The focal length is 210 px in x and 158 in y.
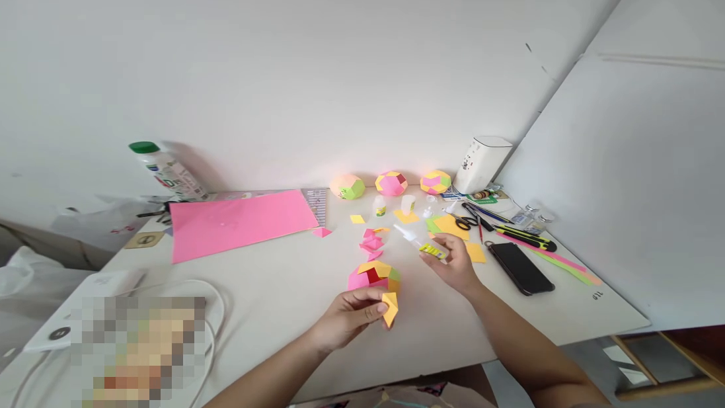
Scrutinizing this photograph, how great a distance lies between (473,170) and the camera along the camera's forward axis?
58.7cm

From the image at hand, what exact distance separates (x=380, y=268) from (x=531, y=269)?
0.34 metres

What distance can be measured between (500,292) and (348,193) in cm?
46.1

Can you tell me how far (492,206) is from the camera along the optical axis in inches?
23.77

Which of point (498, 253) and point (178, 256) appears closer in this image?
point (498, 253)

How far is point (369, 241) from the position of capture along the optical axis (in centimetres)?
49.0

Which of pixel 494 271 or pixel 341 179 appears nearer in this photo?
pixel 494 271

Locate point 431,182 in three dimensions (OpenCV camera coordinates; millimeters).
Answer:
(205, -82, 609)

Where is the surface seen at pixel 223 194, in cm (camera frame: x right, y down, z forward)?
(-40.3, -3.4, 69.7)

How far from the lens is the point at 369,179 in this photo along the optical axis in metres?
0.63

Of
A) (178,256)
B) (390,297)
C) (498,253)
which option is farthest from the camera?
(178,256)

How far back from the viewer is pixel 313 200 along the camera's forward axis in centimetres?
64.0

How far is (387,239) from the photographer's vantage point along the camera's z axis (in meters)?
0.49

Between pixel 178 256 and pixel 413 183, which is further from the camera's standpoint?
pixel 413 183

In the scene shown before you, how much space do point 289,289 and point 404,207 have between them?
361mm

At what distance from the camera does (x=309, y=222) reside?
1.821ft

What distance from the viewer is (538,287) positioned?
36.0 cm

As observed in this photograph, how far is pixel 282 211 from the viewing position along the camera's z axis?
1.929 feet

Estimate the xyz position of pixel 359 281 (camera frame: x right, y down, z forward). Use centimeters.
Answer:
(-0.4, 16.7, 33.0)

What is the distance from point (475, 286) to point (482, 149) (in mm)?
449

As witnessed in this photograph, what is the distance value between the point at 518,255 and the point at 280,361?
0.50m

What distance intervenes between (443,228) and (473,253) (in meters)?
0.11

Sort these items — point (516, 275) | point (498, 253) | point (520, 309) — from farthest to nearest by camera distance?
1. point (498, 253)
2. point (516, 275)
3. point (520, 309)
